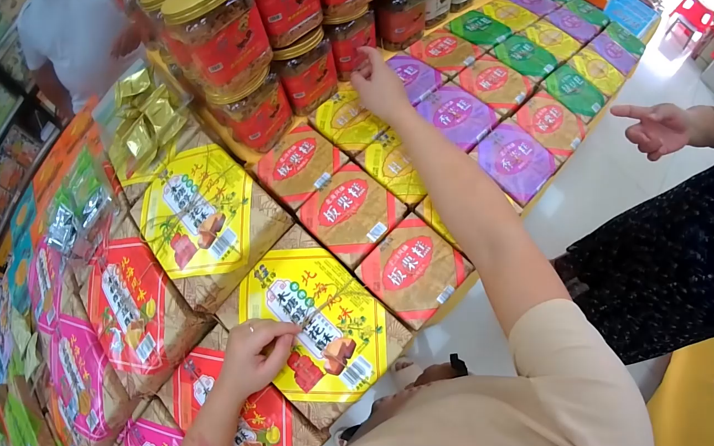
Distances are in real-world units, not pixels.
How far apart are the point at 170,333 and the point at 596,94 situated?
0.742 metres

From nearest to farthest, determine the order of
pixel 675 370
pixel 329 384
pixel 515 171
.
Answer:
pixel 329 384
pixel 515 171
pixel 675 370

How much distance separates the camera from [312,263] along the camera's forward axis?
413 millimetres

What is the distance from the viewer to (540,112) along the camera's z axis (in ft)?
1.488

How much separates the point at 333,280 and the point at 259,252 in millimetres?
100

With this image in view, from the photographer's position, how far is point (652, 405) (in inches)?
29.36

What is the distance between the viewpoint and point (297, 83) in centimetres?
43.6

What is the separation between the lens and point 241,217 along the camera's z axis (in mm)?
395

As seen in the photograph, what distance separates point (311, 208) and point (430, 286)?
17.5 cm

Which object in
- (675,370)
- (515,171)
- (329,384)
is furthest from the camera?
(675,370)

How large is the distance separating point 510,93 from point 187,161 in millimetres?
490

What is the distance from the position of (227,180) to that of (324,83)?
19.5 cm

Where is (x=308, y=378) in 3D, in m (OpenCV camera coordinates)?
(-0.061, 0.179, 0.369)

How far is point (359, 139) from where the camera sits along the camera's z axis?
46.1 centimetres

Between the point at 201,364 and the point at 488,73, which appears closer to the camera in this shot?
the point at 201,364

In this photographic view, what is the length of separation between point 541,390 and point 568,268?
904 mm

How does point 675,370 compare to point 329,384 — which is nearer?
point 329,384

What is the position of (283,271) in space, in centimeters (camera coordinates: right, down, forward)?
(-9.2, 5.8, 41.4)

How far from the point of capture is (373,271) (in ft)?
1.284

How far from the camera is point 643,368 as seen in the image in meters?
1.074

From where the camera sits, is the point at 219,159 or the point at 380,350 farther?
the point at 219,159

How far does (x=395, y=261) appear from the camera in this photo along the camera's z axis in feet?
1.285

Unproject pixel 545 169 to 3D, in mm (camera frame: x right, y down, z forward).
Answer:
(258, -81, 419)
